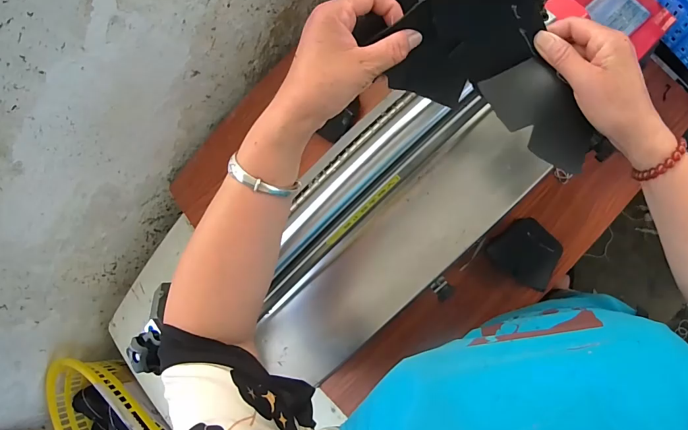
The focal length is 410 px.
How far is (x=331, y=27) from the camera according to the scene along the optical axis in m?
0.262

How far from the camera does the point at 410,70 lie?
12.19 inches

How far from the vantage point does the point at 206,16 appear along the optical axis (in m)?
0.562

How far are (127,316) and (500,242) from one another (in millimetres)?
785

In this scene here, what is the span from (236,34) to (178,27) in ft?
0.401

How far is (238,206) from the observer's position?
11.15 inches

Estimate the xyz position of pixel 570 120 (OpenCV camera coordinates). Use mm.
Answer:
(171, -73, 268)

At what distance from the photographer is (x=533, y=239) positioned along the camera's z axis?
53.7 cm

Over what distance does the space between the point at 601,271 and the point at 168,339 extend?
1.335 metres

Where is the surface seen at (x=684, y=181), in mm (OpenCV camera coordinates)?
(242, -23, 215)

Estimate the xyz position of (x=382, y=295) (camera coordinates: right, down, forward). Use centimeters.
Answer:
(5.2, 11.3, 56.4)

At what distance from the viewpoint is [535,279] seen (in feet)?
1.707

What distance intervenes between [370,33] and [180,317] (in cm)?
26.0

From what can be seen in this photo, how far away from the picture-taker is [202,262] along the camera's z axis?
28.1cm

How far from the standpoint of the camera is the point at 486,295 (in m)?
0.562

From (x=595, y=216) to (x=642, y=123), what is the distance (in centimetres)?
36.2

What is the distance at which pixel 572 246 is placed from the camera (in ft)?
1.746
